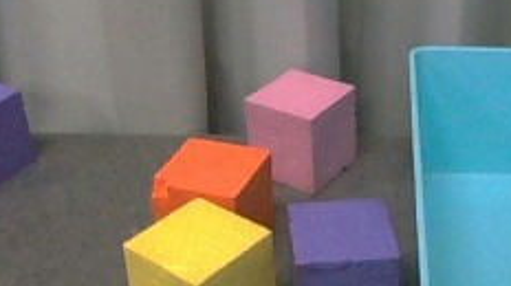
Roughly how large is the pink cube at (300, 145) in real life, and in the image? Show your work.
True size ≈ 9.1 cm
Edges: (300, 71), (300, 188)
Size in the image = 188 - 71 = 117 px
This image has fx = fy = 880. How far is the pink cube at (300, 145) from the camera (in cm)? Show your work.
Depth = focal length * true size / size in the image = 880 * 9.1 / 117 = 68.4 cm
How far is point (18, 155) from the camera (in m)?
0.671
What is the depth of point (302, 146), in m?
0.636
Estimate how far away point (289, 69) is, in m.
0.704
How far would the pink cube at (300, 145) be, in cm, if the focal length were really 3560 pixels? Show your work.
Depth = focal length * true size / size in the image = 3560 * 9.1 / 117 = 276.9 cm
